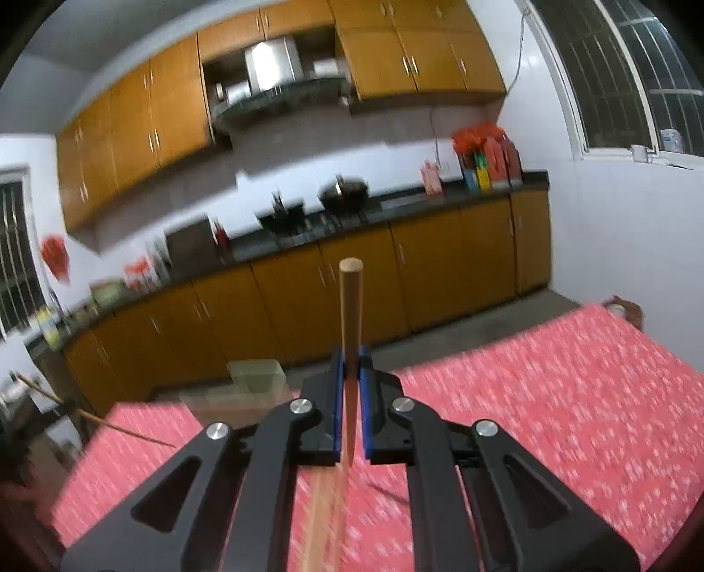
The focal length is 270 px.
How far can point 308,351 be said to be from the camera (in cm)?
153.7

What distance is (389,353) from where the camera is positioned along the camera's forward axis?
1.542 metres

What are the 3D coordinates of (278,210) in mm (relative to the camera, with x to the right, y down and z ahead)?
(-402, -425, 1428)

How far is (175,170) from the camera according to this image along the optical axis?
1482mm

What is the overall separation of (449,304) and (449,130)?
133.2 cm

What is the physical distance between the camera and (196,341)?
56.57 inches

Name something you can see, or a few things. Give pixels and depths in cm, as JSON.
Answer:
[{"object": "table", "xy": [550, 396], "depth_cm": 29.2}, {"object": "thinner wooden utensil handle", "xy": [351, 308], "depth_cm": 9.3}]

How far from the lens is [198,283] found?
133.1 centimetres

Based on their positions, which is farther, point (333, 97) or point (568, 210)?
point (333, 97)

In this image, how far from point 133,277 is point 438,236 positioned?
223.6cm

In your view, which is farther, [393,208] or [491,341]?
[393,208]

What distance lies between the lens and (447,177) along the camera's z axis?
72.48 inches

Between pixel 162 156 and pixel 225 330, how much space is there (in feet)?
3.881

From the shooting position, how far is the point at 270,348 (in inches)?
59.25

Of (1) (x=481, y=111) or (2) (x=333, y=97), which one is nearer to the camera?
(2) (x=333, y=97)

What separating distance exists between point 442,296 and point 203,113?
72.18 inches

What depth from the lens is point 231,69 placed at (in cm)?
130.7

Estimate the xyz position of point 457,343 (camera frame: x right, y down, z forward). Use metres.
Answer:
(0.607, 0.323, 1.432)
